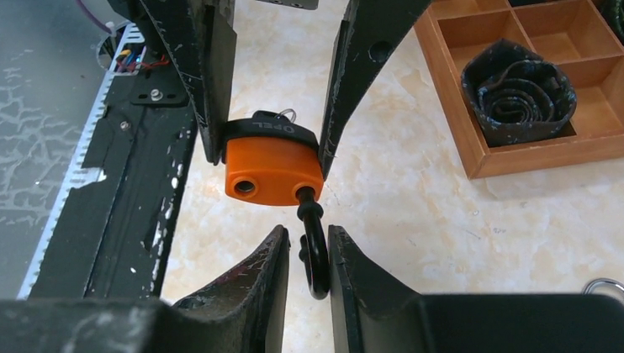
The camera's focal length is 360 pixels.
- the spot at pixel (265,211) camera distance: 36.3 centimeters.
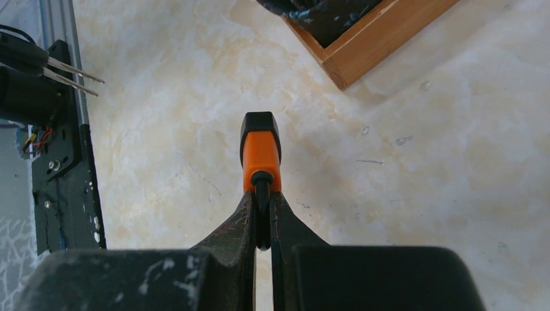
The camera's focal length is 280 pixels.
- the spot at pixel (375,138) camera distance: 19.2 centimeters.
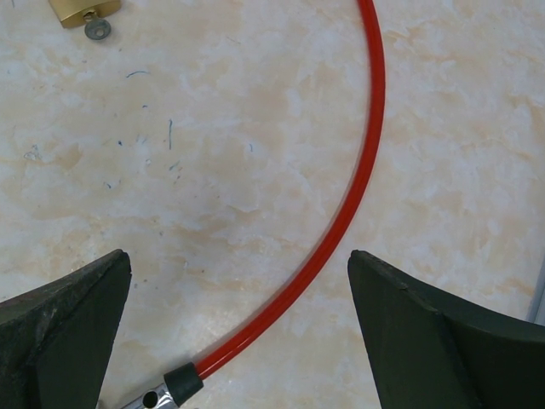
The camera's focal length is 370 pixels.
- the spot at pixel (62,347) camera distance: 9.0 centimeters.
